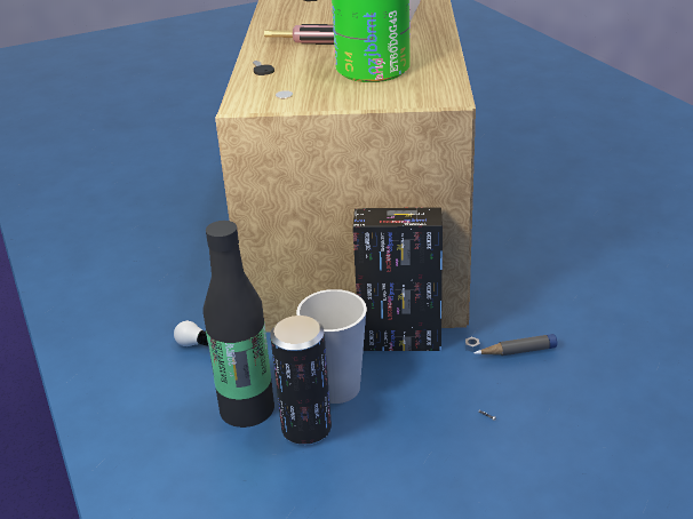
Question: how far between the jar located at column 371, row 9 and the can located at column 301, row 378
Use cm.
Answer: 39.7 centimeters

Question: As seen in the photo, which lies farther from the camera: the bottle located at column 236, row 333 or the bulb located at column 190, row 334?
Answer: the bulb

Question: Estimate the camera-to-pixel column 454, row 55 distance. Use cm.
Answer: 105.5 centimeters

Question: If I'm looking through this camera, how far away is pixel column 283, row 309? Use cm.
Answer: 107.0 centimeters

